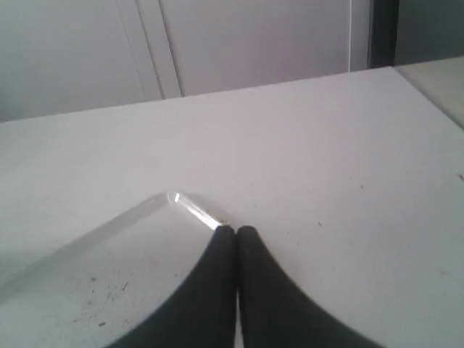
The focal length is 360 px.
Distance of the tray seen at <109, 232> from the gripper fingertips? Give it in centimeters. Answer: about 31.8 centimeters
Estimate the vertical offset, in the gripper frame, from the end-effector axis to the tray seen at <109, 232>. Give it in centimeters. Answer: down 14.7 centimeters
